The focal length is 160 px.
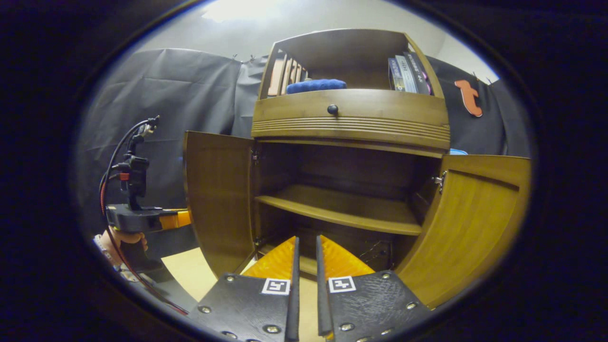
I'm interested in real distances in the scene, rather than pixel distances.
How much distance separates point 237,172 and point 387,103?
410 mm

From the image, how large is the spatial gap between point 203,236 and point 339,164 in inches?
22.81

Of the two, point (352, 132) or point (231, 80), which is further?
point (231, 80)

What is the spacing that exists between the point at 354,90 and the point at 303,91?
13.9 cm

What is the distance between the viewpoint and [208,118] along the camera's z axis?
64.4 centimetres

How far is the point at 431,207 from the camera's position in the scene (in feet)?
0.80

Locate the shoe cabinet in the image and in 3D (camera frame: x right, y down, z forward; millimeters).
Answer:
[351, 123], at (98, -120, 289)

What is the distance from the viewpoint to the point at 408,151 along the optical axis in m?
0.24

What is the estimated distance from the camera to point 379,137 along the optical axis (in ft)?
0.87

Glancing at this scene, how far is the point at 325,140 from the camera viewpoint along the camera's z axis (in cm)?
32.9

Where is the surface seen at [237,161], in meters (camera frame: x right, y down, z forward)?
(-0.179, -0.039, 0.380)

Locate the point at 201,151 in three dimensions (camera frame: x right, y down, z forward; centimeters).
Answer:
(-21.6, -5.5, 26.4)

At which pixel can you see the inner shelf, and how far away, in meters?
(342, 208), 0.439 meters

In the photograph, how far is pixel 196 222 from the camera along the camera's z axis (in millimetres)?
257

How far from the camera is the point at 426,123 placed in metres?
0.21

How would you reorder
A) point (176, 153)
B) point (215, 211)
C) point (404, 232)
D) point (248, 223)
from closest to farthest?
point (404, 232)
point (215, 211)
point (248, 223)
point (176, 153)

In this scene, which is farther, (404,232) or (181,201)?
(181,201)

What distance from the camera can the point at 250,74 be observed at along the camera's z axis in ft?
2.50

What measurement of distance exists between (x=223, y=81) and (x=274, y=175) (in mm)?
758
